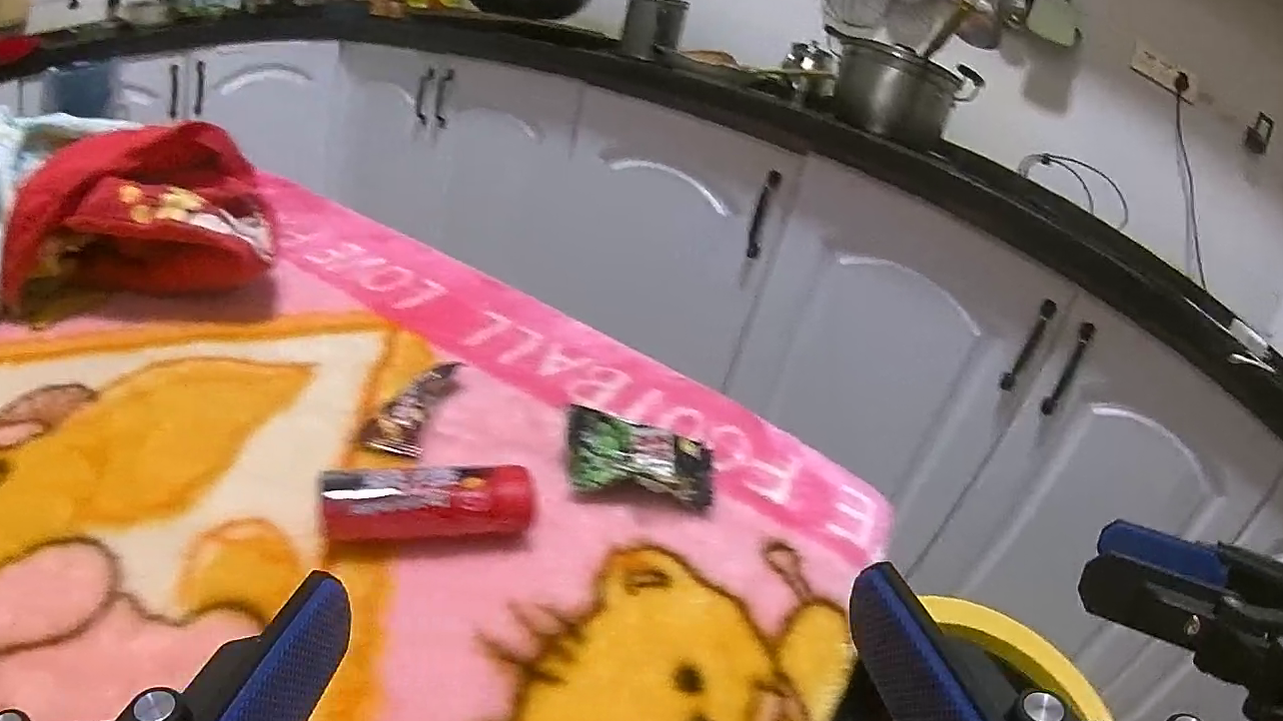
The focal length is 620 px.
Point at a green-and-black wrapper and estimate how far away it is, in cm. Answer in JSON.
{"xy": [641, 459], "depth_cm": 31.4}
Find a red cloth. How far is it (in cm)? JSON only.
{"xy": [134, 223], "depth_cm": 29.4}
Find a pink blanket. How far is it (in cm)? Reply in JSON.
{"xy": [693, 417], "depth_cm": 38.2}
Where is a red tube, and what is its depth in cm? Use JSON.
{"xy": [429, 502], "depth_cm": 23.9}
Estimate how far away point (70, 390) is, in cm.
26.1
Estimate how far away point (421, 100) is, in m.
1.15
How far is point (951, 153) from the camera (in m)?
0.98
